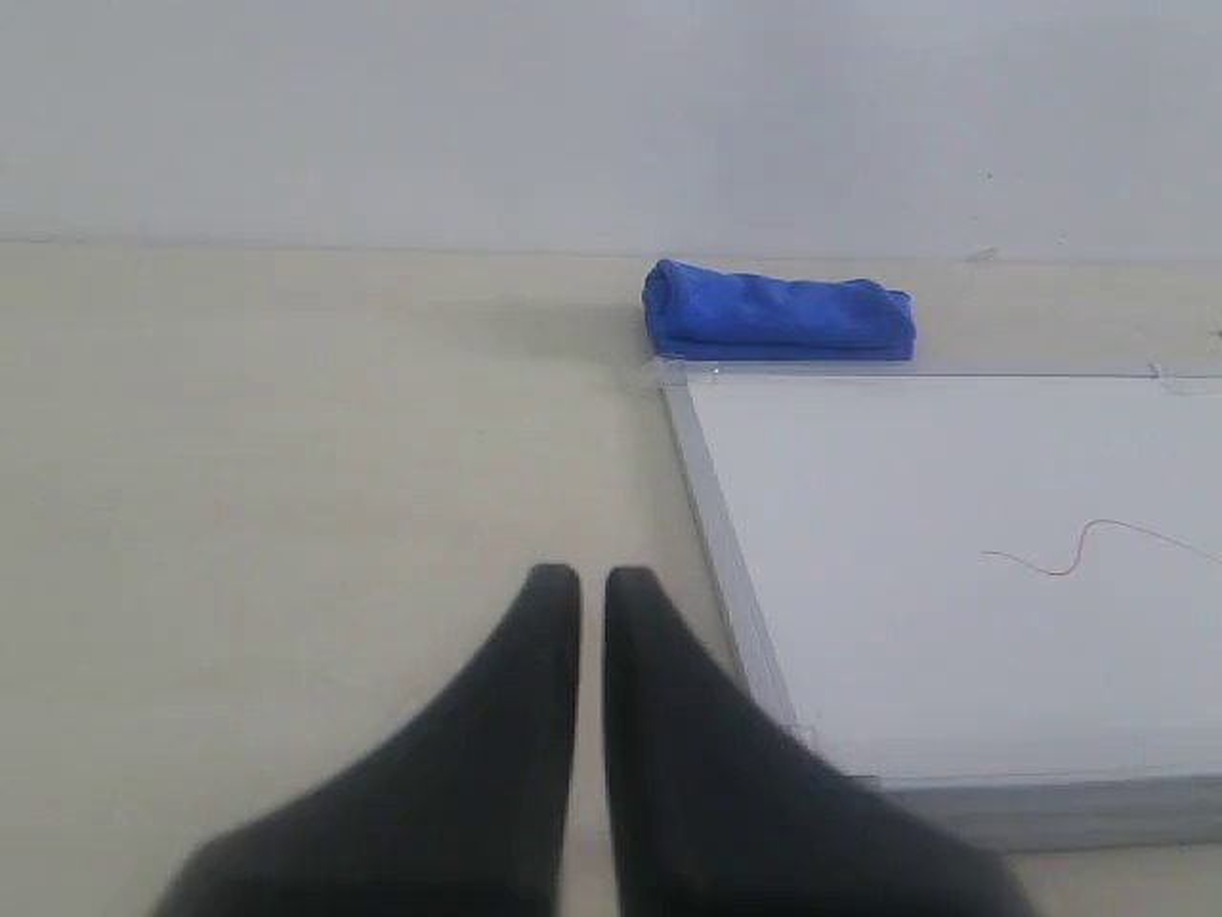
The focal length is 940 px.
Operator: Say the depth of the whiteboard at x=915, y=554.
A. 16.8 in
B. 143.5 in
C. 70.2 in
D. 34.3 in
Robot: A
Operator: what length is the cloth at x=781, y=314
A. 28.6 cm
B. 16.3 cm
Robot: B
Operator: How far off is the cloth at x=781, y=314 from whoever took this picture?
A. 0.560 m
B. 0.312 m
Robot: A
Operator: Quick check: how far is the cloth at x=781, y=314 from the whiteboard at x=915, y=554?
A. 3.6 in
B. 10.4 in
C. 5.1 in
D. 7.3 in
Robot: D
